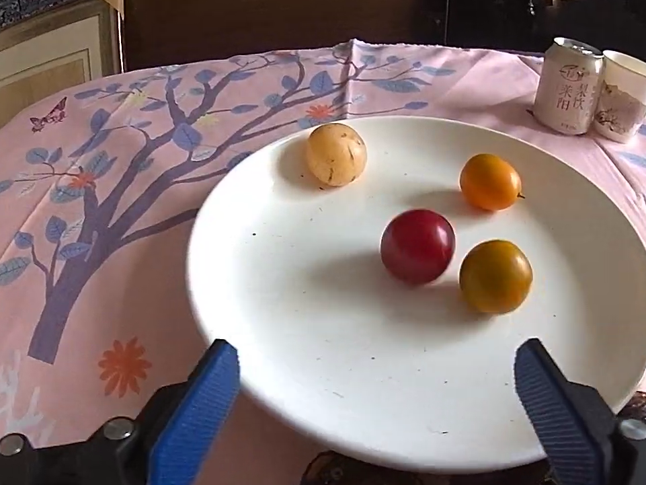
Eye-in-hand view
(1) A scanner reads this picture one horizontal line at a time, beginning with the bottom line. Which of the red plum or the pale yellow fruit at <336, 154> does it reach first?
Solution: The red plum
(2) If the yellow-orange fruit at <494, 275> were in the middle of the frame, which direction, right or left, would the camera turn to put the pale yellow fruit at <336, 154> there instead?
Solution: Left
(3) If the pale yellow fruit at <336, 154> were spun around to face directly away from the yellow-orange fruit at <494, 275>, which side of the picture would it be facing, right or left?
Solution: Left
